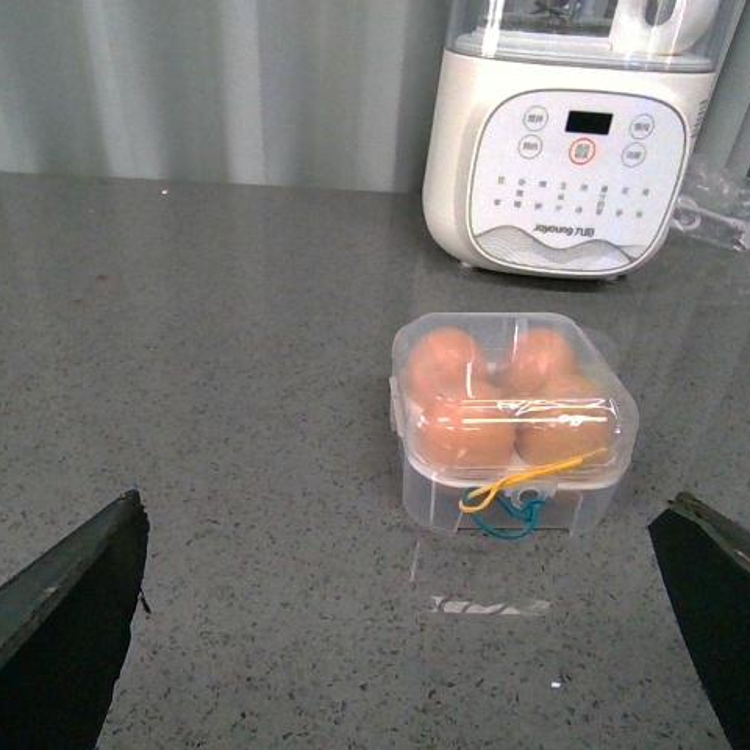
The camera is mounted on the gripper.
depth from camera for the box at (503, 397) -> 10.6 in, roughly.
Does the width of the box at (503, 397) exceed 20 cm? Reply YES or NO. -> NO
